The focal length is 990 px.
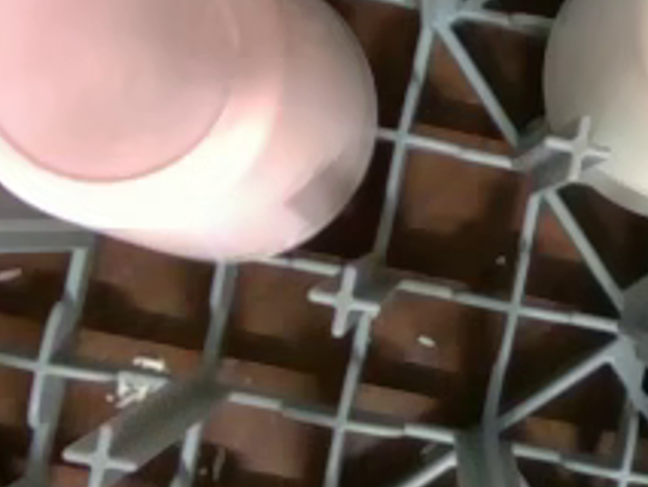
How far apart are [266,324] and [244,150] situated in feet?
0.368

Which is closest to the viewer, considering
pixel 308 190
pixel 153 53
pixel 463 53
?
pixel 153 53

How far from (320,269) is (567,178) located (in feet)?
0.304

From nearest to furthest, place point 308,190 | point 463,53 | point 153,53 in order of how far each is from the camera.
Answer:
point 153,53
point 308,190
point 463,53

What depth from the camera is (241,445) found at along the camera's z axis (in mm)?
288

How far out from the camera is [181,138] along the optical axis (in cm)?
17.6

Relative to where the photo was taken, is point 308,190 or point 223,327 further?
point 223,327

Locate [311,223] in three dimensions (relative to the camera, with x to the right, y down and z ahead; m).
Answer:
(-0.002, -0.005, 0.249)

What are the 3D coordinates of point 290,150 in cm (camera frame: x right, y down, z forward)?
(-0.5, -1.8, 19.4)

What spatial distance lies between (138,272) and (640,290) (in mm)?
138

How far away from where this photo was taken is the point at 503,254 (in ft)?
0.890

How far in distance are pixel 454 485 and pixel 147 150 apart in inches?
5.70

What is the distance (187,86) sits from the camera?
17.6 cm

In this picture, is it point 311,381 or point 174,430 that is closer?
point 174,430

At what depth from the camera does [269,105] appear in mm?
178

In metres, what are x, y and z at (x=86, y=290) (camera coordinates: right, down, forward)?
(-0.060, 0.012, 0.282)

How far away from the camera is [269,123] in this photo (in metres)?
0.179

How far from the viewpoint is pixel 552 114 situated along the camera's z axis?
0.228m

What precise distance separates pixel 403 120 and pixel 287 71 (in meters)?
0.085

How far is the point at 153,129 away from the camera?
0.580ft

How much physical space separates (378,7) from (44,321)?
0.412 feet

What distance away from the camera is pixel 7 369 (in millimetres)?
296

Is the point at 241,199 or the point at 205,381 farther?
the point at 205,381
